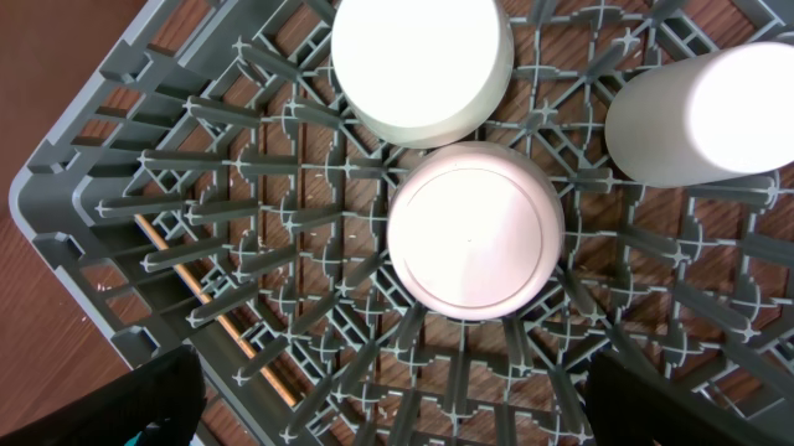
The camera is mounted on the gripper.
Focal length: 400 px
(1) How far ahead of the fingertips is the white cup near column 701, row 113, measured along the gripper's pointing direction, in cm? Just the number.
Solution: 11.4
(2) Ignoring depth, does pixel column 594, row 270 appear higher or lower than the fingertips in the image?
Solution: higher
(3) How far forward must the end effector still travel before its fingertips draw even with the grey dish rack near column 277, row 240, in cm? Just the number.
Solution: 24.7
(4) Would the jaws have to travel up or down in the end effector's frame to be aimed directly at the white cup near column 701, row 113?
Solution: up
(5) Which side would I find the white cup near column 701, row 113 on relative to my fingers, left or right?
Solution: right
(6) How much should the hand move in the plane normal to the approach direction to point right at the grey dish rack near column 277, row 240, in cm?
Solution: left by 10.5; down by 9.4
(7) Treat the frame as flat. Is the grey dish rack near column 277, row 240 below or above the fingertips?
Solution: above
